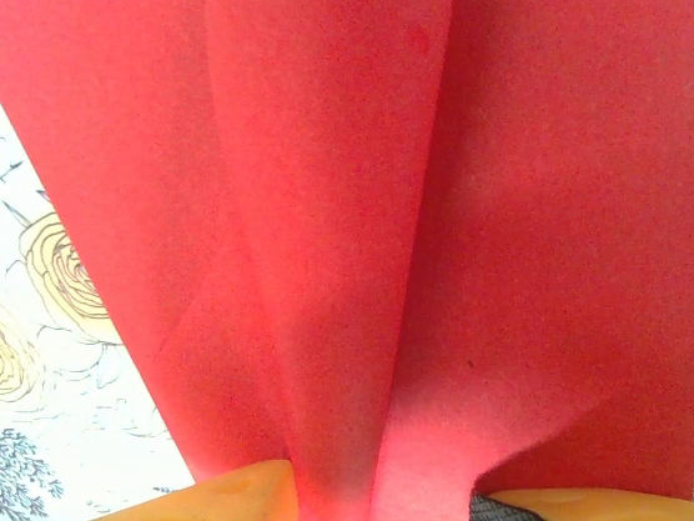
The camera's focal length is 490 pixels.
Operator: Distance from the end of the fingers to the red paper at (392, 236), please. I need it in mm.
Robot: approx 55 millimetres
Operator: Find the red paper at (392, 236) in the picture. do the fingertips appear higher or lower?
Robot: lower
